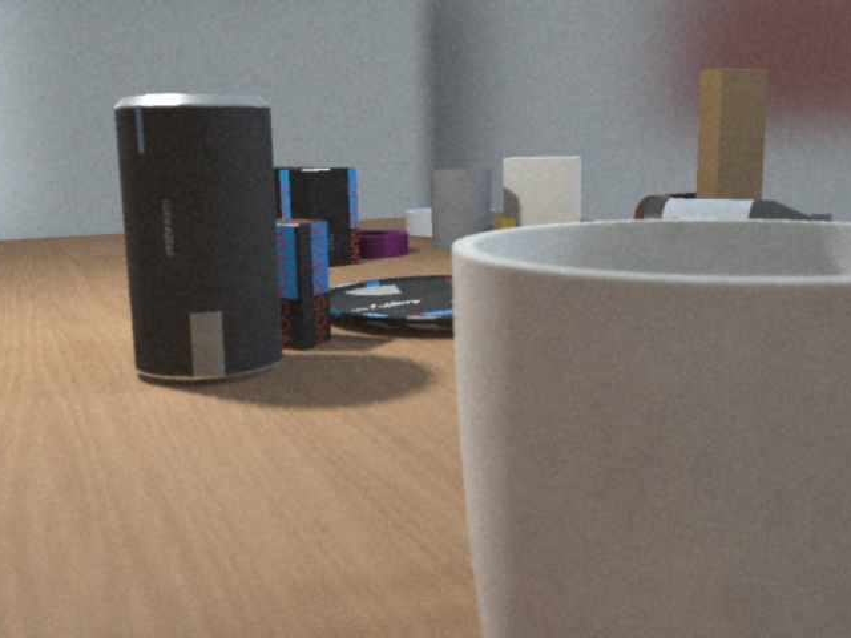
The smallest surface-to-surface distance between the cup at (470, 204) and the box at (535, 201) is 1.2 in.
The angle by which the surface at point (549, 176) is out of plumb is 0°.
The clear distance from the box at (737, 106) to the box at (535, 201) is 5.1 in.
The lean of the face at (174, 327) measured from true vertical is 0°.
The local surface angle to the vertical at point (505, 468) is 3°.
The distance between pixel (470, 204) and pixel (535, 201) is 3.6 in.
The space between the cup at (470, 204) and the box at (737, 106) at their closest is 7.3 in.
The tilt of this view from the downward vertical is 79°.
